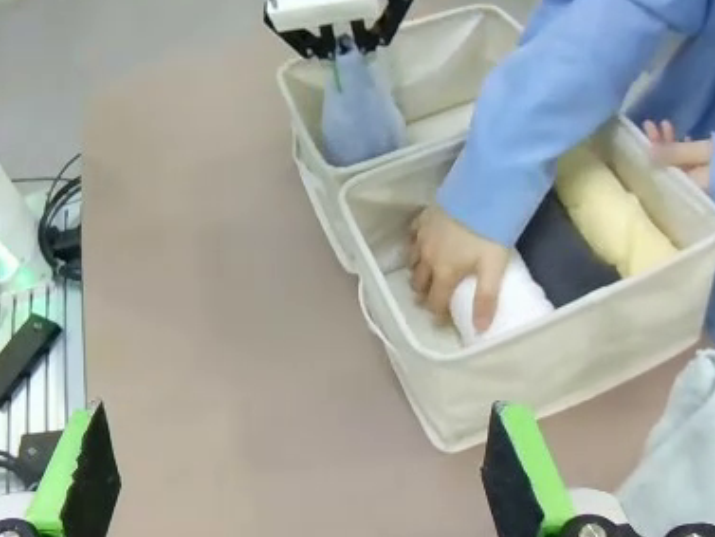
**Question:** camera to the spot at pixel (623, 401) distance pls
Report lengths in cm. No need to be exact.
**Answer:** roughly 58 centimetres

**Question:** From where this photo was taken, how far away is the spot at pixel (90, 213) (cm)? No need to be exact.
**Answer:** roughly 86 centimetres

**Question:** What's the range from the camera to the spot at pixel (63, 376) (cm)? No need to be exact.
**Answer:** roughly 87 centimetres

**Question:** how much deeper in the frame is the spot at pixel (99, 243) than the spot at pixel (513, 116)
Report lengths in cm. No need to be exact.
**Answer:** roughly 26 centimetres

